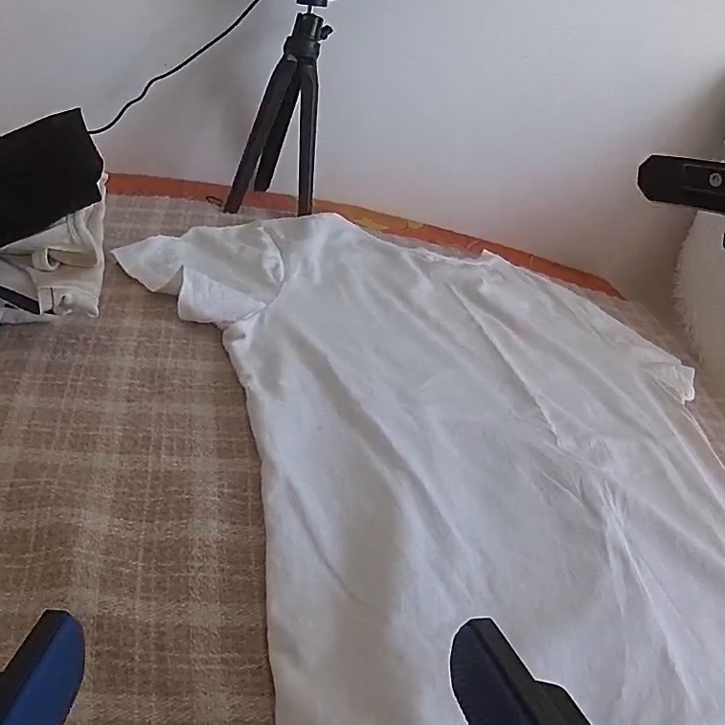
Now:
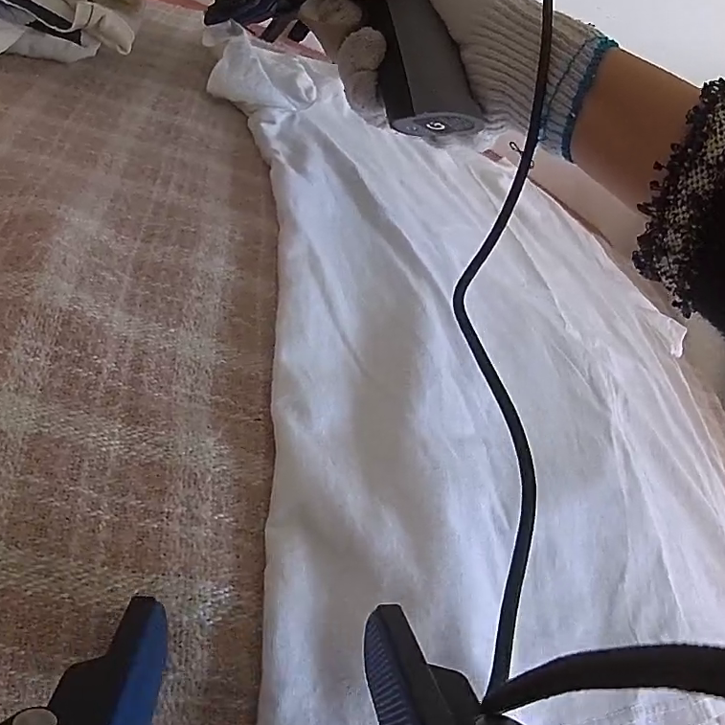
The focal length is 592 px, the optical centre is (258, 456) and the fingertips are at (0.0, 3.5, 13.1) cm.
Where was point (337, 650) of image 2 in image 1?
out of view
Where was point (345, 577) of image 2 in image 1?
out of view
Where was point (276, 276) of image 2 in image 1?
[263, 522]
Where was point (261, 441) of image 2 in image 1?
[265, 683]
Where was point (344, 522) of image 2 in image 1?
out of view
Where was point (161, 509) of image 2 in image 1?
out of view
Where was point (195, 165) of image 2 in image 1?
[181, 416]
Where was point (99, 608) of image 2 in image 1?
out of view
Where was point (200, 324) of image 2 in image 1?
[205, 592]
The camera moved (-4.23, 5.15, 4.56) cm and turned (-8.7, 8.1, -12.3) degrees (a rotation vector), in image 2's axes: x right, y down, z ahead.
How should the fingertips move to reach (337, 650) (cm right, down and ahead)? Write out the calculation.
Match in image 1: out of view, so can't triangulate
Depth by eye ≈ 13.7 cm
Right of the camera ≈ 1.9 cm
Down from the camera ≈ 4.7 cm
From the fingertips = (right, down, depth) − fingertips = (1.9, 4.7, 13.7) − (0.0, 3.5, 13.1) = (1.9, 1.2, 0.6) cm
Between the fingers? maybe
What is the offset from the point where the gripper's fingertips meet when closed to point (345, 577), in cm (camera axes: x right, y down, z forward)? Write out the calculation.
Match in image 1: out of view, so can't triangulate
Depth by eye ≈ 15.0 cm
Right of the camera = (x − centre x) × depth ÷ focal length = (345 − 258) × 15.0 ÷ 592 = 2.2 cm
Down from the camera = (y − centre y) × depth ÷ focal length = (577 − 456) × 15.0 ÷ 592 = 3.1 cm
From the fingertips = (right, down, depth) − fingertips = (2.2, 3.1, 15.0) − (0.0, 3.5, 13.1) = (2.2, -0.4, 1.9) cm
Between the fingers? no
